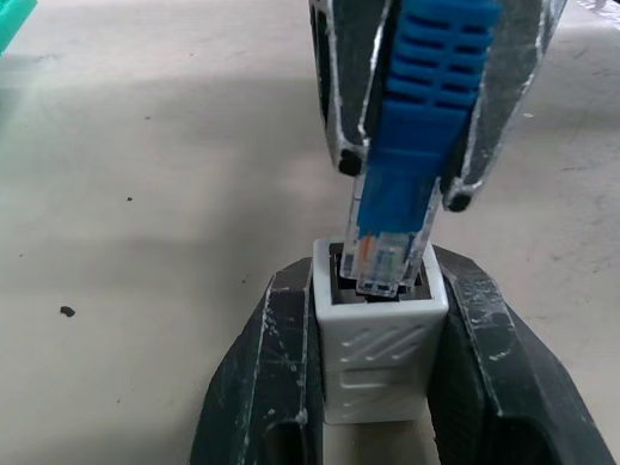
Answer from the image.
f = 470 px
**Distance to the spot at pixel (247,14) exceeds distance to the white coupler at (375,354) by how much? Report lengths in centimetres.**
approximately 14.2 cm

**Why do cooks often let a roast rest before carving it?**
Resting helps the meat hold on to its juices, so less runs out when it is cut.

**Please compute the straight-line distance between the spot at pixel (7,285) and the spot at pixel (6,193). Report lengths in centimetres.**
approximately 3.7 cm

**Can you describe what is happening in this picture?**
Two dark, worn grippers face each other over a pale, speckled surface. The lower one holds a small white plastic coupler, while the upper one holds a blue network cable plug with a clear tip lined up at the coupler's opening. A bit of green shows in the top left corner.

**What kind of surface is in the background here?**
It is a plain, pale greyish surface with scuffs and a few dark specks.

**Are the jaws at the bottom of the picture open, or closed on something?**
Closed on something

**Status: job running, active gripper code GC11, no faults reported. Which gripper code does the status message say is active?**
The active gripper code is GC11.

